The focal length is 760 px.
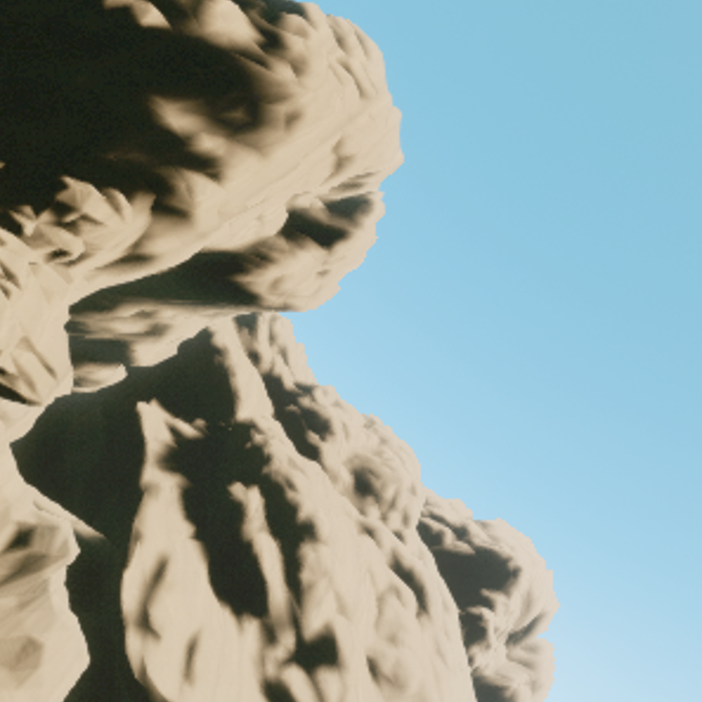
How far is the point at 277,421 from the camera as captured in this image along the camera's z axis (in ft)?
160

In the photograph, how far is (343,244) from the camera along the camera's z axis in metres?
32.8

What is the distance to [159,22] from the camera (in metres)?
21.1

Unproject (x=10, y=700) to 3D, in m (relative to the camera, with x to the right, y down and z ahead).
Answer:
(-8.39, 8.69, 21.40)

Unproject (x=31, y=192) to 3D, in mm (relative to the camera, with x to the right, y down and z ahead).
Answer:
(-7895, -4098, 20102)

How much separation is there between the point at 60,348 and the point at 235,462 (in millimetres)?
23501

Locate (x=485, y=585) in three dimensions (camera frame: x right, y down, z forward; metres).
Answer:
(11.56, 19.37, 64.38)

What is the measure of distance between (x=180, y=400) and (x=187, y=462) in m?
5.68

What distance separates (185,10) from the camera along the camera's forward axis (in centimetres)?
2161

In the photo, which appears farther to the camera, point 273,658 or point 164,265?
point 273,658

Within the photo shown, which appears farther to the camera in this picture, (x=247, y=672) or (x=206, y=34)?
(x=247, y=672)

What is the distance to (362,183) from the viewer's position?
108ft

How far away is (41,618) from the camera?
21296mm

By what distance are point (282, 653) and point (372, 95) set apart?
2366 cm

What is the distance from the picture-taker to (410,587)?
147 ft

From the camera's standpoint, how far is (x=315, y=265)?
32.1 meters

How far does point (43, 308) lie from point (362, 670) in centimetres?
2406

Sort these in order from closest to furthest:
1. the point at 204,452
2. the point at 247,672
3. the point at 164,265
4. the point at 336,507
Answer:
1. the point at 164,265
2. the point at 247,672
3. the point at 204,452
4. the point at 336,507

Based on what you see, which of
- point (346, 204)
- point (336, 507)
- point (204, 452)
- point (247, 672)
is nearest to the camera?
point (247, 672)

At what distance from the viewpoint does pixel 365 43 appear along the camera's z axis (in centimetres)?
2916

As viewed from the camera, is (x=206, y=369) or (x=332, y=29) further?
(x=206, y=369)

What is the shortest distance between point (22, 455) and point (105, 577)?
10335 mm

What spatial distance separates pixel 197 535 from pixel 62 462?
938cm
